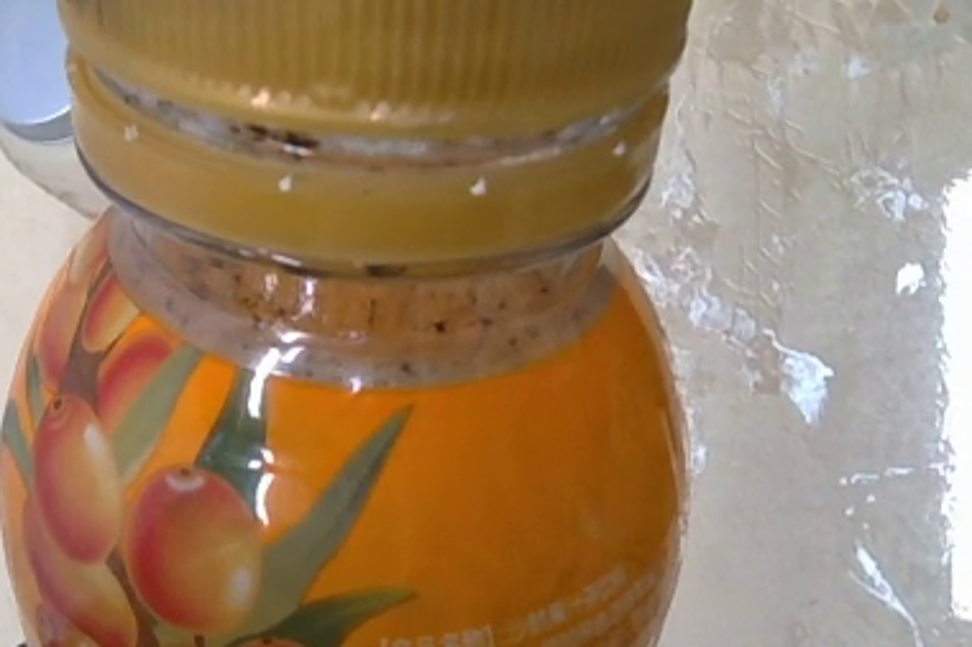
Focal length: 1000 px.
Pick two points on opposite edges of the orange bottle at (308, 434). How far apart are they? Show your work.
Real span ≈ 5.4 cm
Edge pixels: (5, 421), (682, 450)
Span in pixels = √((682 - 5)² + (450 - 421)²) = 678 px
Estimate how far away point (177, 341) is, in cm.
6.6
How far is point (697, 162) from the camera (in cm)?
35.5
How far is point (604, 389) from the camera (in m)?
0.07
